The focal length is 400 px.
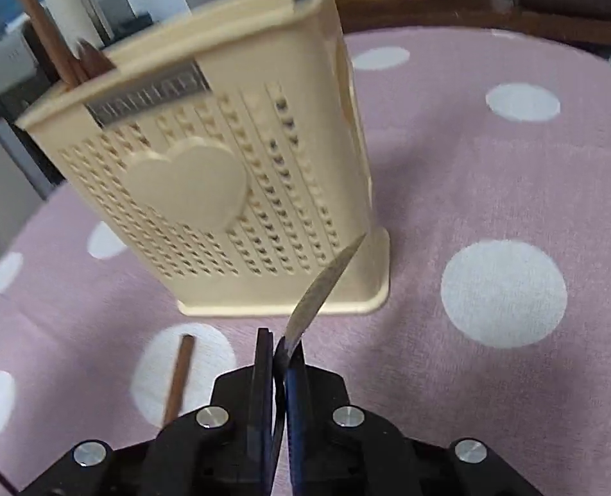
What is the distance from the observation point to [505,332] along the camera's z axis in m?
0.176

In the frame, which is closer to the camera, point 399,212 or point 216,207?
point 216,207

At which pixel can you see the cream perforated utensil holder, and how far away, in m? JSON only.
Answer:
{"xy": [224, 185], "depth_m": 0.152}

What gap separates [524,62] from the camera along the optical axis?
1.114 feet

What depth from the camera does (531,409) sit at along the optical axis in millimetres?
146

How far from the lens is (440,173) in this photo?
0.265 m

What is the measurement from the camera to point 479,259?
0.687 ft

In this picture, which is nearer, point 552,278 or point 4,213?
point 552,278

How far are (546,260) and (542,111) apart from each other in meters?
0.164

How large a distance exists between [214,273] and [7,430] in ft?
0.717

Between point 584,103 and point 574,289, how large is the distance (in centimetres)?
20.6

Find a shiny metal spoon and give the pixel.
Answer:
(319, 291)

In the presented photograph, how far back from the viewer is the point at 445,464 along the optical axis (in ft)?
0.208

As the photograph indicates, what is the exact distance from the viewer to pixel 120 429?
0.650ft

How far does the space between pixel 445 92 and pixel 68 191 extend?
0.464 meters

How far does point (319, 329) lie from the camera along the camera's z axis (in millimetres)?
212

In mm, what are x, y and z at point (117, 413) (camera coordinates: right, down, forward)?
(-113, 102, 206)

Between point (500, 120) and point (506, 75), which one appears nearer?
point (500, 120)

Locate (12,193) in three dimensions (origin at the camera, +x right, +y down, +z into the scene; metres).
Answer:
(-0.773, -0.143, 0.829)
